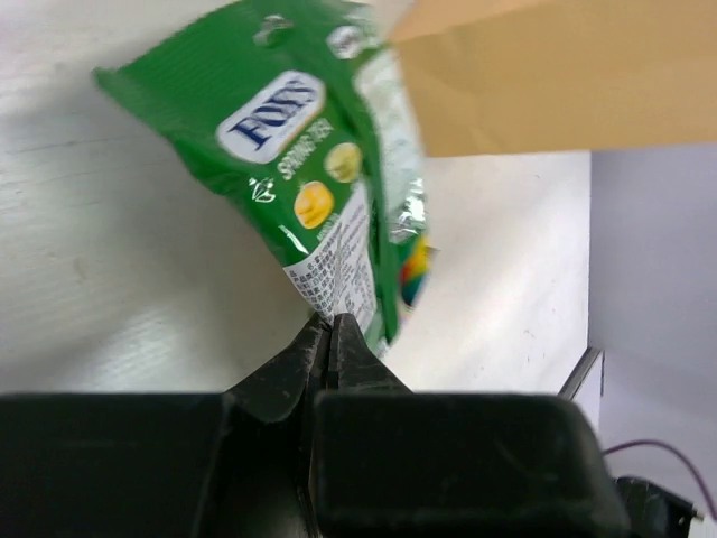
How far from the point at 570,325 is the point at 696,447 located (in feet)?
1.116

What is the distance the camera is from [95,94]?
0.146 meters

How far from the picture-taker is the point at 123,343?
0.161 meters

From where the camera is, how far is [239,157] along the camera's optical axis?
0.353ft

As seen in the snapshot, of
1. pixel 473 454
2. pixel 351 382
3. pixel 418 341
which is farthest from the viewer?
pixel 418 341

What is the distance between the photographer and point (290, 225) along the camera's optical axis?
11.3 cm

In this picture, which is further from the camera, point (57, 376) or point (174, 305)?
point (174, 305)

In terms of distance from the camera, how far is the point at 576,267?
1.893 feet

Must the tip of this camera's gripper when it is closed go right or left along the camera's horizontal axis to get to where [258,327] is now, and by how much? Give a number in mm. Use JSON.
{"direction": "left", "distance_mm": 38}

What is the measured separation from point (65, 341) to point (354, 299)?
0.099 m

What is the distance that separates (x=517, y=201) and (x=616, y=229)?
1.051 ft

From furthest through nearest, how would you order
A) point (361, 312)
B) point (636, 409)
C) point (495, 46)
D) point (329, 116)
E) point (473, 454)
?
point (636, 409) → point (495, 46) → point (361, 312) → point (329, 116) → point (473, 454)

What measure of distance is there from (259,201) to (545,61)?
17.2 cm

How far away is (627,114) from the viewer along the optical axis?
0.206 metres

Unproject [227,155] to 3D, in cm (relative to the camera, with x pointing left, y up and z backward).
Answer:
(3.0, 2.9, -10.7)

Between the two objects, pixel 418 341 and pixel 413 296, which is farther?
pixel 418 341

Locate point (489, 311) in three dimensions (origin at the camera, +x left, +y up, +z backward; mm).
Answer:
(-124, -34, -393)

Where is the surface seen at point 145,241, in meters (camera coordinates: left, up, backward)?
(0.076, 0.012, -0.163)

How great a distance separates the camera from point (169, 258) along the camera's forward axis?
0.171m

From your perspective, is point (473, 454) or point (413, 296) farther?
point (413, 296)

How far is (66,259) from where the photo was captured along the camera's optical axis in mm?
145

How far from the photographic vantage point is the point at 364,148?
0.474 ft

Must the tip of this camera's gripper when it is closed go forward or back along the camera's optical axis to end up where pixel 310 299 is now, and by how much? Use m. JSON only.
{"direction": "back", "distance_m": 0.023}

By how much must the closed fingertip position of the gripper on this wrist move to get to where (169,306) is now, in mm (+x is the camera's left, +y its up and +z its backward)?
(66, 4, -24)

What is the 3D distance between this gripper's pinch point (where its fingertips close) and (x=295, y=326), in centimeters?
7.8

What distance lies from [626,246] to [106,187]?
68.9 cm

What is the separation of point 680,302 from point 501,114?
56.0cm
